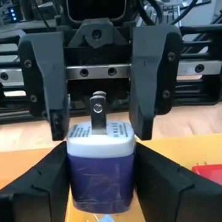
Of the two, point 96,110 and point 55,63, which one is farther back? Point 55,63.
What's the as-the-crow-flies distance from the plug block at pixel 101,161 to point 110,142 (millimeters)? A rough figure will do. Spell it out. Nine millimetres.
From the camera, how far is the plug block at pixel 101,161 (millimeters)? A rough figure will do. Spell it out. Eighty-five millimetres.
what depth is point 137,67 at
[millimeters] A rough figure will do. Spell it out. One hundred twenty-five millimetres.
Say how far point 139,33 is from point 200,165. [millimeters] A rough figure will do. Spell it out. Two hundred seventy-eight millimetres.
